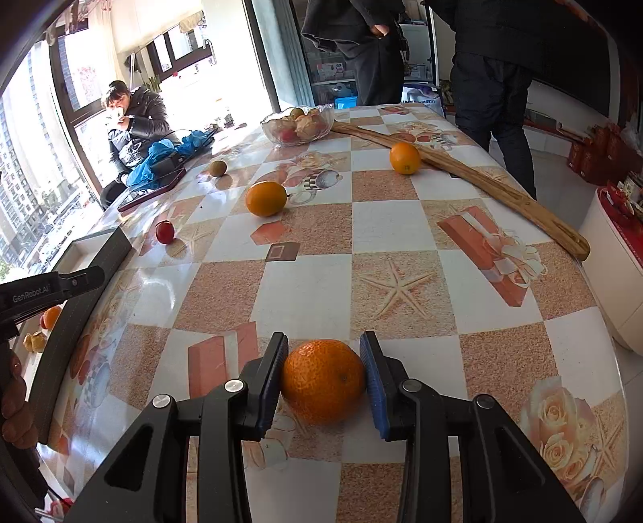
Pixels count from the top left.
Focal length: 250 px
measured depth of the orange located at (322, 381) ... 8.9 centimetres.
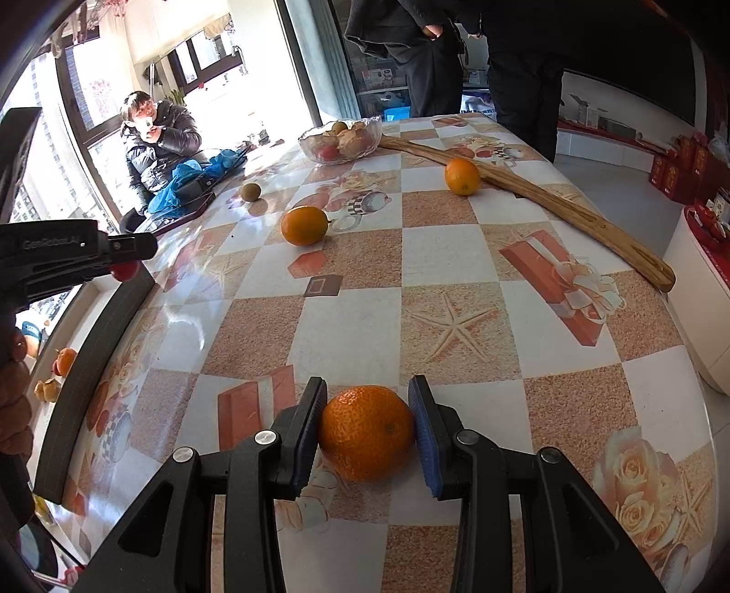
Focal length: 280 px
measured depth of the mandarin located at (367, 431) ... 8.9 centimetres.
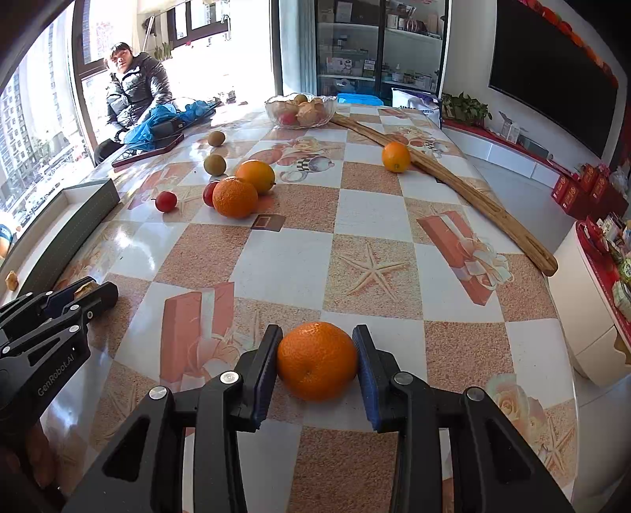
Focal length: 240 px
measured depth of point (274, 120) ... 34.1 centimetres.
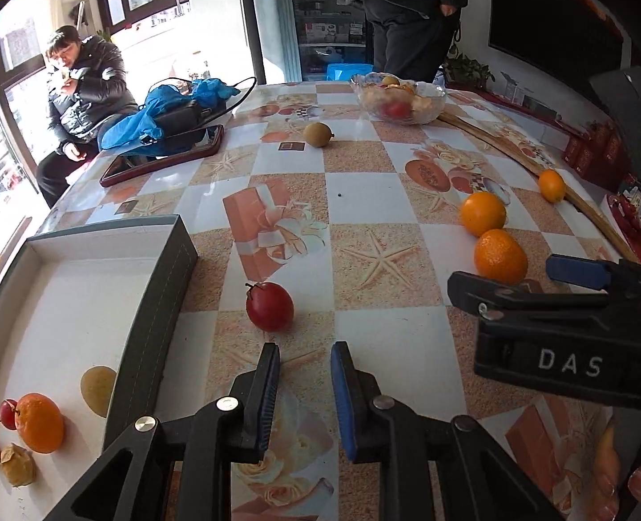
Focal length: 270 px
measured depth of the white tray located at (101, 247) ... 16.1 centimetres.
